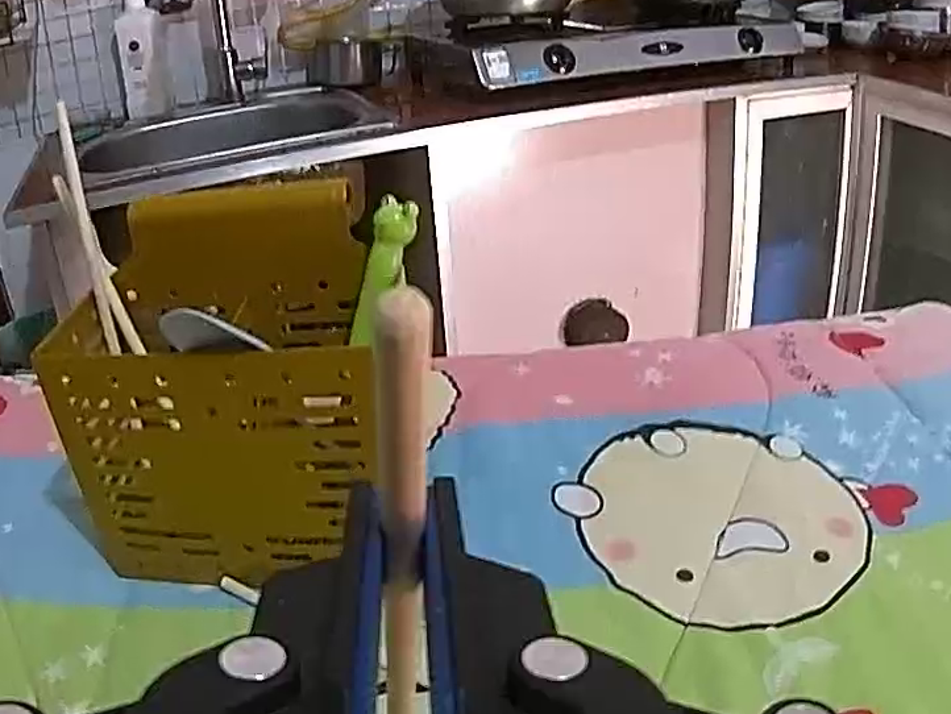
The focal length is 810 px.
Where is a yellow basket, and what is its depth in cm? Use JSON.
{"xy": [214, 468], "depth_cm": 32.9}
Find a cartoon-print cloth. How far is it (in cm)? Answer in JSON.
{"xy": [880, 521], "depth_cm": 32.1}
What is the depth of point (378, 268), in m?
0.345
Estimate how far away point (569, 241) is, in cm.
138.1
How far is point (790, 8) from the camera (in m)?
1.855
